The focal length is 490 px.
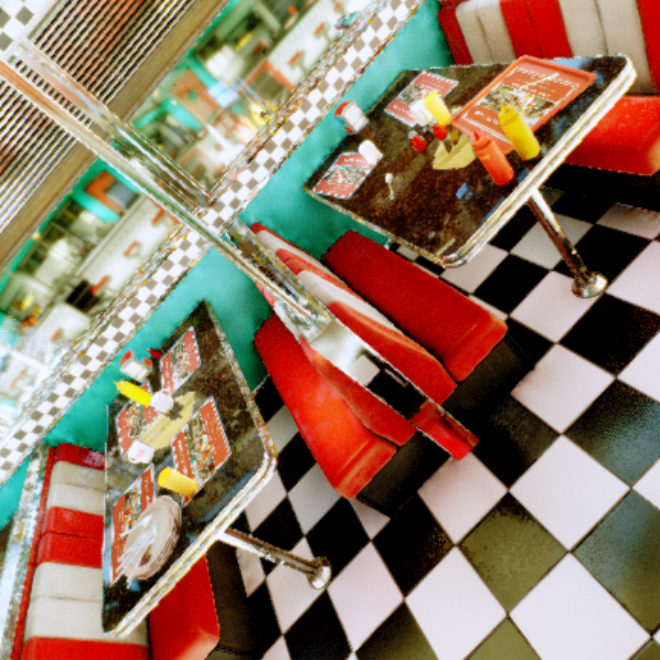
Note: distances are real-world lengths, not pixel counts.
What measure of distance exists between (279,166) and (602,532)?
101 inches

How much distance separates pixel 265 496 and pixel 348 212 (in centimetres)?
188

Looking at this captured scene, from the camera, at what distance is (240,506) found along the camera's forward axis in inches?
75.5

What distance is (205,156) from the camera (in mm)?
2954

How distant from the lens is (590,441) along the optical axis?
2052 mm

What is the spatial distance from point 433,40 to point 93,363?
309cm

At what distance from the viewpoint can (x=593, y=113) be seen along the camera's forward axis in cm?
177

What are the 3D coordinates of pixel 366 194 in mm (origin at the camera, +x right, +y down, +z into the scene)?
(188, -717, 2536)

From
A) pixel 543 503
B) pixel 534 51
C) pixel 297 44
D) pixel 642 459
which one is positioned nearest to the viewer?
pixel 642 459

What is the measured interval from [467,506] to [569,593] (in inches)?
20.4

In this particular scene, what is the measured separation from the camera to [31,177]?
8.58 ft

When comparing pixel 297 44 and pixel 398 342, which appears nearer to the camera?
pixel 398 342

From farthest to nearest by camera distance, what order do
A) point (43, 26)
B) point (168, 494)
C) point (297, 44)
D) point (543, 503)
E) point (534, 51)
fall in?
point (297, 44), point (534, 51), point (43, 26), point (168, 494), point (543, 503)

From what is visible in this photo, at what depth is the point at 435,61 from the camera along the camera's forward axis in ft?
10.5

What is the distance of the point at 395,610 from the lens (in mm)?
2216

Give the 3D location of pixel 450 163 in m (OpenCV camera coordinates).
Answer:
(0.54, -0.75, 2.16)

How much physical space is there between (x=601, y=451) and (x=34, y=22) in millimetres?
3282

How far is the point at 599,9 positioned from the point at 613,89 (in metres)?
0.71

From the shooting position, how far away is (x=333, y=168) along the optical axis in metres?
3.02

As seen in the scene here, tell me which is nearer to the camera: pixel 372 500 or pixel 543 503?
pixel 543 503

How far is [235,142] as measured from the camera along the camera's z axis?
299 cm

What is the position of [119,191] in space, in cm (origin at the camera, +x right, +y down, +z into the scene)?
(-126, -83, 286)

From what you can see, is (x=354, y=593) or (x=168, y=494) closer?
(x=168, y=494)
